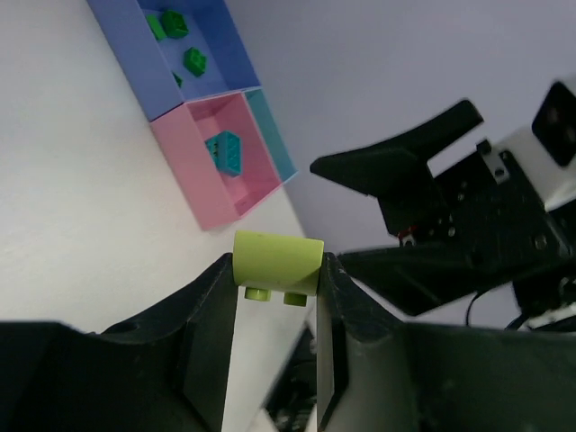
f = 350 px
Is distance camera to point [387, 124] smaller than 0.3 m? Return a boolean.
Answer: false
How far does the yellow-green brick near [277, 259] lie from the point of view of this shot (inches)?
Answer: roughly 4.7 in
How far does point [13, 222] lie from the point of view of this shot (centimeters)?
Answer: roughly 31.1 cm
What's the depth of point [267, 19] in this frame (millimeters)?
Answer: roughly 668 mm
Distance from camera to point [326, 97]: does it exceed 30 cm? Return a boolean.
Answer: true
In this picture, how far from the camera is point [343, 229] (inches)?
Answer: roughly 31.3 in
